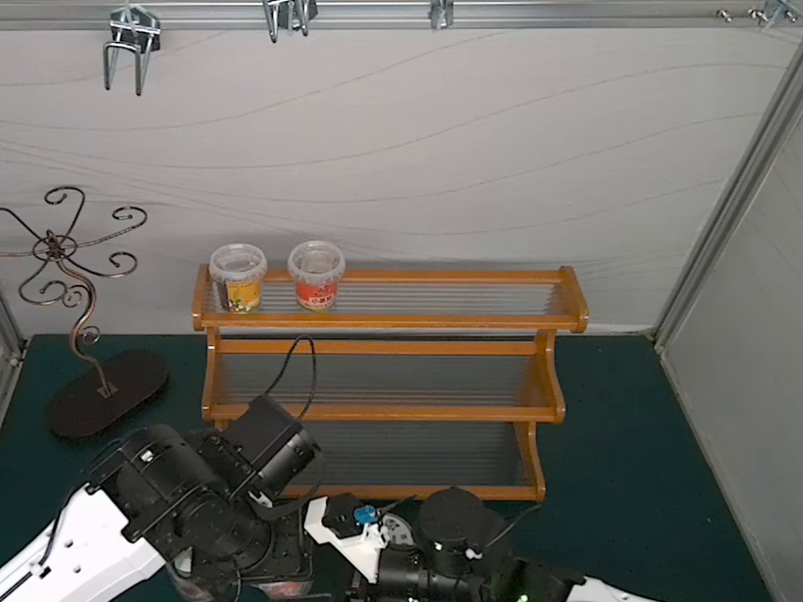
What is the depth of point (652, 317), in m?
1.245
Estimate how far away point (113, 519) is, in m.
0.441
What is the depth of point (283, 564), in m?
0.593
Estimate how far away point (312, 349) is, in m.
0.619
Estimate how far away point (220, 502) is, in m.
0.472
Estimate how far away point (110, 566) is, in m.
0.426
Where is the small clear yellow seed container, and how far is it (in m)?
(237, 269), 0.824 m
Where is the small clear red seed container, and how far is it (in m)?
(317, 266), 0.835 m
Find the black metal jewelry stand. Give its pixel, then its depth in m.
(80, 409), 1.130 m
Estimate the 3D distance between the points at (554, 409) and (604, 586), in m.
0.387
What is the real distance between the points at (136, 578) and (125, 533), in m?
0.034
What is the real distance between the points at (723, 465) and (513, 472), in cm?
34.9
